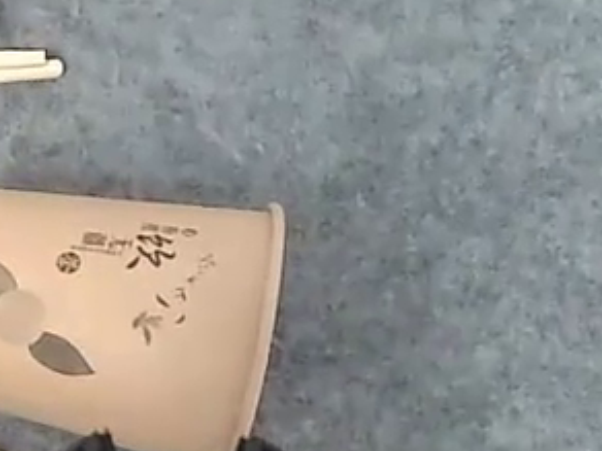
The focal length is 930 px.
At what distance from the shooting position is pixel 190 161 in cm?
28.4

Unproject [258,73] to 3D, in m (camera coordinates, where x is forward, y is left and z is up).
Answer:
(0.296, 0.013, 0.047)

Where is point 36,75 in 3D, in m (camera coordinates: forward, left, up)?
(0.273, 0.078, 0.045)

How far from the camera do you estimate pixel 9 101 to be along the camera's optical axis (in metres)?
0.271

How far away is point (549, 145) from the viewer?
32.1cm

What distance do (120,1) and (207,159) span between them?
55mm

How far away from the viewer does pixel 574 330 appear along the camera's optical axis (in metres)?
0.311

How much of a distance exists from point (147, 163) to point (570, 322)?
14.3cm

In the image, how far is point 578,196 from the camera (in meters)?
0.320

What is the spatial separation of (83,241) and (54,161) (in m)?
0.073

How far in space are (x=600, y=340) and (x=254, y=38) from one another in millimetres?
146

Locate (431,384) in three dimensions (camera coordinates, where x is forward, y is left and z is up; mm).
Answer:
(294, -40, -49)

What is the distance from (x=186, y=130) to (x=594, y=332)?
0.475 ft

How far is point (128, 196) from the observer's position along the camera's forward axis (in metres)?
0.276

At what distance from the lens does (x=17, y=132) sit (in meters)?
0.270

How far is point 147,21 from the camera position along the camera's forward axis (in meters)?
0.289

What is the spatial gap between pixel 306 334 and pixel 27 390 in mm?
101

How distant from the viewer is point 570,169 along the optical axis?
12.64 inches
